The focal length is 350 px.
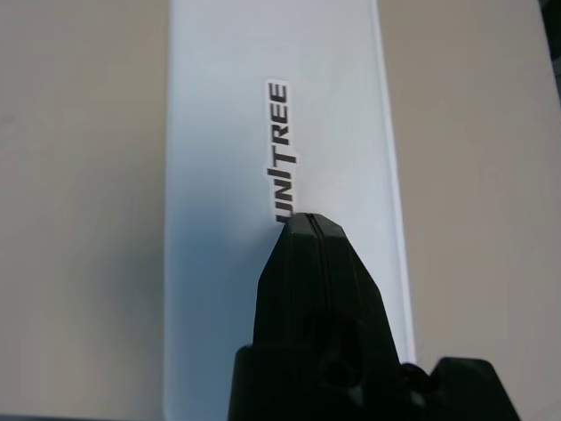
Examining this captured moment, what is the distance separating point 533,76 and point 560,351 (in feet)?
0.387

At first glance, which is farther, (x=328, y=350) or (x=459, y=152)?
(x=459, y=152)

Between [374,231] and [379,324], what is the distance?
63mm

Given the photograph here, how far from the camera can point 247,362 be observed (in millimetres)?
58

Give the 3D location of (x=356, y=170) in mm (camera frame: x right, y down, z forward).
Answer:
(28, -15, 133)

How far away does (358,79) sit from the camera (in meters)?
0.142

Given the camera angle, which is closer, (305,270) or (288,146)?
(305,270)

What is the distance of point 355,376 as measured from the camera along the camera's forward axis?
0.064m

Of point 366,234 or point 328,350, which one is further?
point 366,234

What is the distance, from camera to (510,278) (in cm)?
14.3

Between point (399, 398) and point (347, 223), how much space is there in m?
0.073

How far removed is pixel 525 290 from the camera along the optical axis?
14.1cm

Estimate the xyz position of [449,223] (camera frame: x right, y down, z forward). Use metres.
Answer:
(0.071, 0.006, 0.148)

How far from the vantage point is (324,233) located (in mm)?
94

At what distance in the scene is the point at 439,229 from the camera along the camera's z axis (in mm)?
148

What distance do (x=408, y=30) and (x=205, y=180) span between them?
12.2cm

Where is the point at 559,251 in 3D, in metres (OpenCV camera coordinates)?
(0.115, 0.017, 0.144)

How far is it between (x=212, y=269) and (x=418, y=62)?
0.132 m

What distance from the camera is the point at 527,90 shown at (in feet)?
0.519

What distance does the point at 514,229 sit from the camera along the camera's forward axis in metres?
0.146

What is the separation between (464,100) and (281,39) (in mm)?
87
